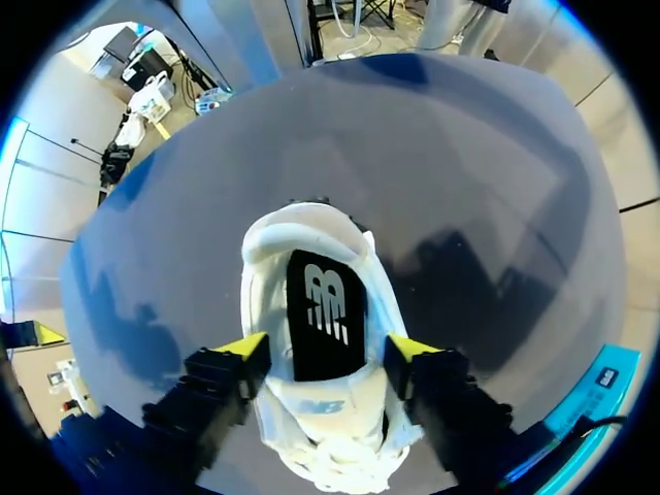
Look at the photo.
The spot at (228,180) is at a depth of 0.213 meters.
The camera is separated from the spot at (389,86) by 0.204 meters.
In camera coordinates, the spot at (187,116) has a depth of 1.170 meters.
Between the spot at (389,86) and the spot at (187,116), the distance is 1.733 meters.
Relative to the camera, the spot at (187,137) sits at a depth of 0.228 meters.
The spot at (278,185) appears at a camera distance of 0.206 meters.
